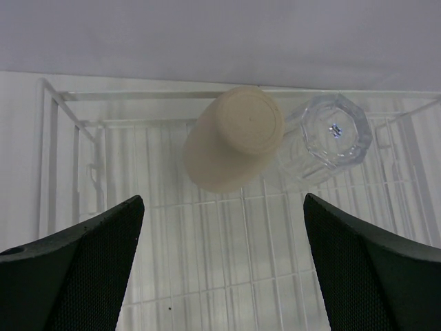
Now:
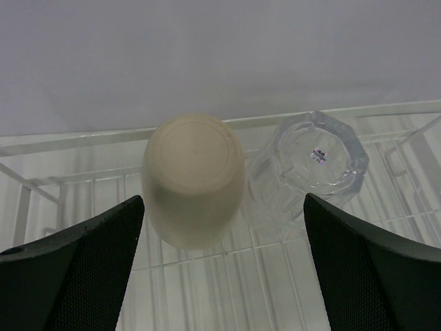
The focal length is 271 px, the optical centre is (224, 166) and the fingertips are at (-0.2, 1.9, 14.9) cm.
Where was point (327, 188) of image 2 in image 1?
[337, 157]
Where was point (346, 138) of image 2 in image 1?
[357, 118]
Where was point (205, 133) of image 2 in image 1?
[259, 105]
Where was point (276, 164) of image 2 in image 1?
[304, 134]
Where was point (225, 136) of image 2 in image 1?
[273, 110]
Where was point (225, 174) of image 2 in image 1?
[273, 140]
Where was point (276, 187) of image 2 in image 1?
[299, 152]
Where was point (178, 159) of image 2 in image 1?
[238, 124]
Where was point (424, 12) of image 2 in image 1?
out of view
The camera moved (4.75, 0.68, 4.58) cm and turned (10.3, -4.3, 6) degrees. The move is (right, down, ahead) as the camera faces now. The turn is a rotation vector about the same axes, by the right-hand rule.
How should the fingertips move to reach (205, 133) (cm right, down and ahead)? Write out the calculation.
In image 1: (259, 105)
Lens distortion: small
Without the rotation = (259, 105) rotated by (-10.3, 4.3, -6) degrees = (275, 150)
Disparity in x = 275 - 205 = 70 px
Pixels from centre = 275 - 224 = 51 px
Depth = (focal length · move right - pixels from centre · move ahead) / disparity = (271 · 4.75 - 51 · 4.58) / 70 = (1287.25 - 233.58) / 70 = 1053.67 / 70 = 15.1 cm
Right of the camera = (x - centre x) · depth / focal length = (205 - 224) · 15.1 / 271 = -1.1 cm
Down from the camera = (y - centre y) · depth / focal length = (133 - 166) · 15.1 / 271 = -1.8 cm
From the fingertips = (right, down, depth) - fingertips = (-1.1, -1.8, 15.1) - (-0.2, 1.9, 14.9) = (-0.9, -3.7, 0.2) cm
Between the fingers? no
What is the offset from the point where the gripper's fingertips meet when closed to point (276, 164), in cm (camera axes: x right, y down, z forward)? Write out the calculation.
In image 1: (304, 134)
Lens distortion: small
Without the rotation = (304, 134) rotated by (-10.3, 4.3, -6) degrees = (325, 173)
Disparity in x = 325 - 276 = 49 px
Pixels from centre = 325 - 224 = 101 px
Depth = (focal length · move right - pixels from centre · move ahead) / disparity = (271 · 4.75 - 101 · 4.58) / 49 = (1287.25 - 462.58) / 49 = 824.67 / 49 = 16.8 cm
Right of the camera = (x - centre x) · depth / focal length = (276 - 224) · 16.8 / 271 = 3.2 cm
Down from the camera = (y - centre y) · depth / focal length = (164 - 166) · 16.8 / 271 = -0.1 cm
From the fingertips = (right, down, depth) - fingertips = (3.2, -0.1, 16.8) - (-0.2, 1.9, 14.9) = (3.4, -2.0, 1.9) cm
Between the fingers? no
